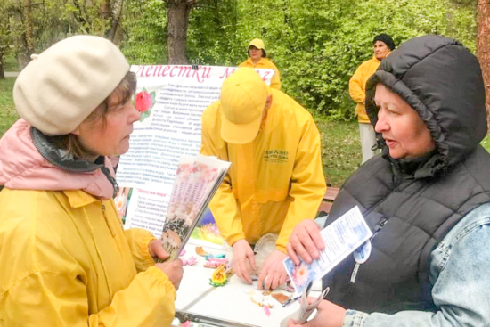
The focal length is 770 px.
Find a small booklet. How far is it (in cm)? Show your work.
Location: (191, 199)
Endpoints: (167, 259), (208, 157)
Apparent size = sqrt((208 - 167)**2 + (259 - 157)**2) = 110 px
Physical size ~ 28.9 cm
Distance = focal length * physical size / apparent size = 770 * 28.9 / 110 = 202.3 cm
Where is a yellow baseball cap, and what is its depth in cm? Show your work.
Location: (242, 105)
Endpoints: (236, 143), (248, 67)
Apparent size = sqrt((248 - 236)**2 + (143 - 67)**2) = 77 px
Physical size ~ 24.4 cm
Distance = focal length * physical size / apparent size = 770 * 24.4 / 77 = 244.0 cm
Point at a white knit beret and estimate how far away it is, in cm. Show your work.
Location: (68, 83)
Endpoints: (20, 116), (117, 48)
Apparent size = sqrt((117 - 20)**2 + (116 - 48)**2) = 118 px
Physical size ~ 26.6 cm
Distance = focal length * physical size / apparent size = 770 * 26.6 / 118 = 173.6 cm
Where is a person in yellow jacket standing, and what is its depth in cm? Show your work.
Location: (261, 169)
Endpoints: (252, 69), (270, 287)
Apparent size = sqrt((270 - 252)**2 + (287 - 69)**2) = 219 px
Physical size ~ 72.7 cm
Distance = focal length * physical size / apparent size = 770 * 72.7 / 219 = 255.6 cm
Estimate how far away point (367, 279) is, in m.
1.890
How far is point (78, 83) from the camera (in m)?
1.732
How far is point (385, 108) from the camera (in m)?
1.899
